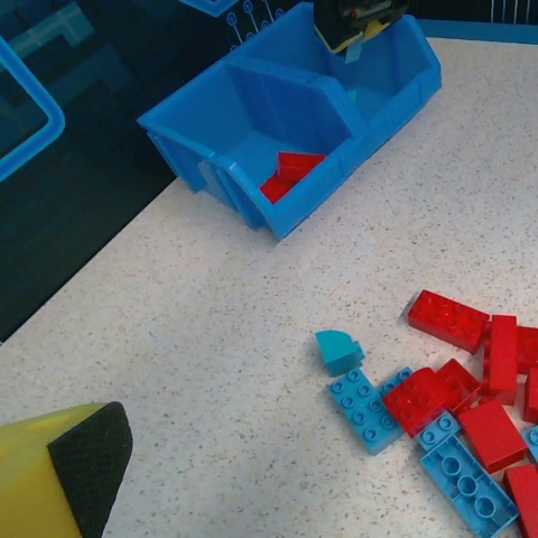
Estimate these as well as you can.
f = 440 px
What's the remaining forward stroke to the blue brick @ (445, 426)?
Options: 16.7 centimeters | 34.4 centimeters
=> 16.7 centimeters
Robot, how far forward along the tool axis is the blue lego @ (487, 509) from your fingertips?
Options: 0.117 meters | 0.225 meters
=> 0.117 meters
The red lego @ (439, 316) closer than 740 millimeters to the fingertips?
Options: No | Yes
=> Yes
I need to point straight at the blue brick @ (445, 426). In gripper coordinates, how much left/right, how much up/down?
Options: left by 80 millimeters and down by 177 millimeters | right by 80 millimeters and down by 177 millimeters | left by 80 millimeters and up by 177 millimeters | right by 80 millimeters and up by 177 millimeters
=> right by 80 millimeters and down by 177 millimeters
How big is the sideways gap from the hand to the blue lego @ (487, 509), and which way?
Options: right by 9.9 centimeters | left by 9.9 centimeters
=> right by 9.9 centimeters
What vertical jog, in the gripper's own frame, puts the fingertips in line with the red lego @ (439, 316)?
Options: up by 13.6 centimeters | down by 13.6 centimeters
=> down by 13.6 centimeters
